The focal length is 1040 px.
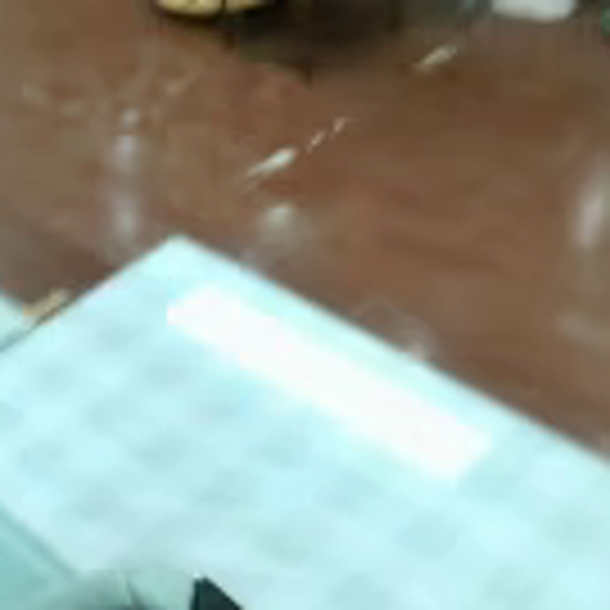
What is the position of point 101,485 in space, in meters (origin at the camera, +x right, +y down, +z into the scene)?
(-0.172, 0.153, 0.862)

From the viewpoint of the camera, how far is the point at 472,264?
1039 mm

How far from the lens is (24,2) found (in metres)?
1.554

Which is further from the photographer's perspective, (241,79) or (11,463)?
(241,79)

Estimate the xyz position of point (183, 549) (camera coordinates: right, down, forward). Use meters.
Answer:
(-0.096, 0.194, 0.808)

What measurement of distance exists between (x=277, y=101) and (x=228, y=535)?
25.15 inches

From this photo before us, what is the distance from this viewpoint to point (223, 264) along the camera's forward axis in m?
1.063

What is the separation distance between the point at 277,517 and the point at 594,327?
339 mm

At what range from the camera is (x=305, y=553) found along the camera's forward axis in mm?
797

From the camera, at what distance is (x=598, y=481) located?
829mm

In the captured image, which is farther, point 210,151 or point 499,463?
point 210,151

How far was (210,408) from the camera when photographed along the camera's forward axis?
3.018 ft

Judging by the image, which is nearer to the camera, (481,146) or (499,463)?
(499,463)

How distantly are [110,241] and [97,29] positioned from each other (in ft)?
1.591

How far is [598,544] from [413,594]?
142 millimetres

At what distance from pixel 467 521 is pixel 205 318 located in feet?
1.101

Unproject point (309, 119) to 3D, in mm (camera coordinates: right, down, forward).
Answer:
(3, -216, 1252)

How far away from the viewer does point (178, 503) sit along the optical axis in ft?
2.767

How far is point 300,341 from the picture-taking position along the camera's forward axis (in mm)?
977

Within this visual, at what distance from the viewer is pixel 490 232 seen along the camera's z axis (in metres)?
1.071

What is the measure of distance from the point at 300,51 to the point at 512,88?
27.5 centimetres
